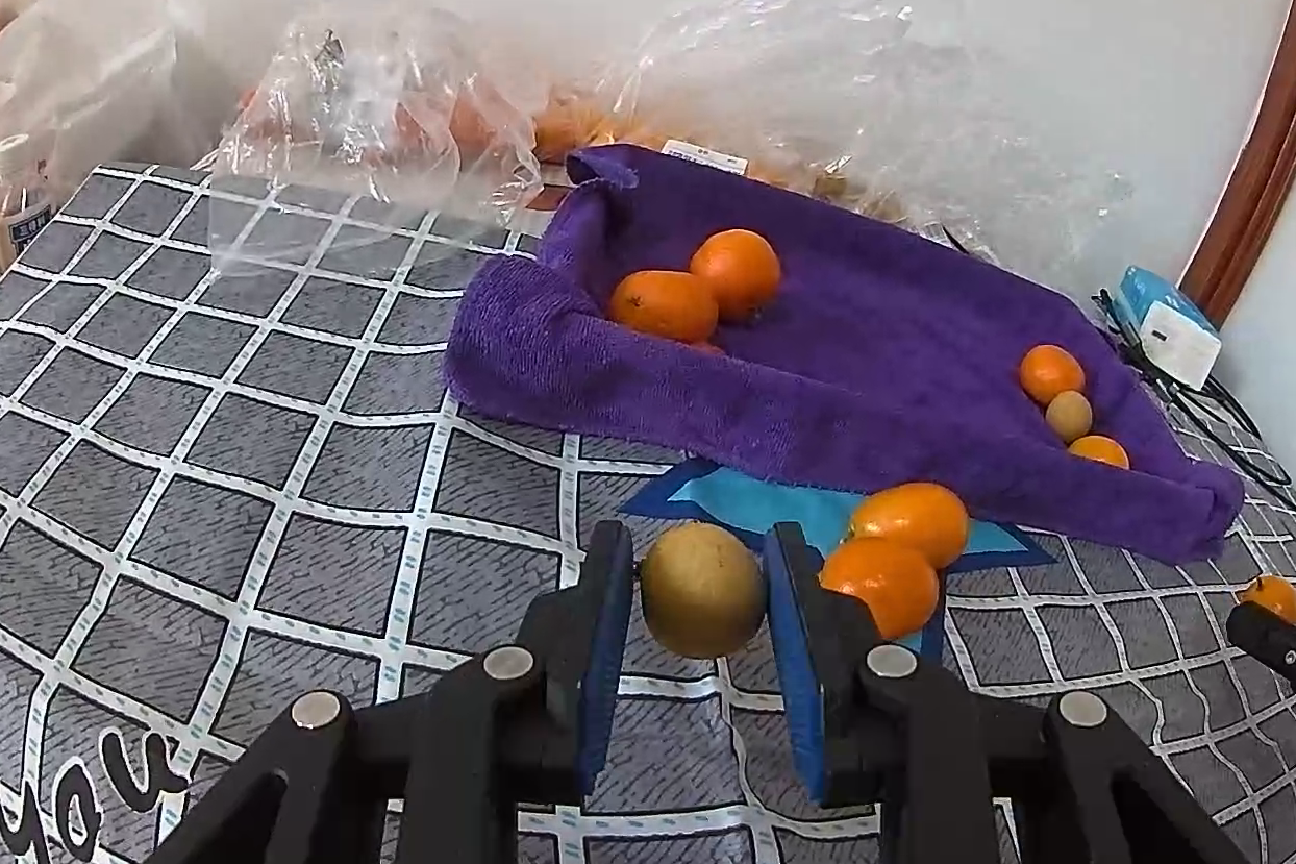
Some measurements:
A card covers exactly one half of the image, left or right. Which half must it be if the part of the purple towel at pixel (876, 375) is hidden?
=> right
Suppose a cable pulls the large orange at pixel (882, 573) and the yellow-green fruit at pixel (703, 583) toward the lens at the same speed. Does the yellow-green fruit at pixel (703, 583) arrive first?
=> yes
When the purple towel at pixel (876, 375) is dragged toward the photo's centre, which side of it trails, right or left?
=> right
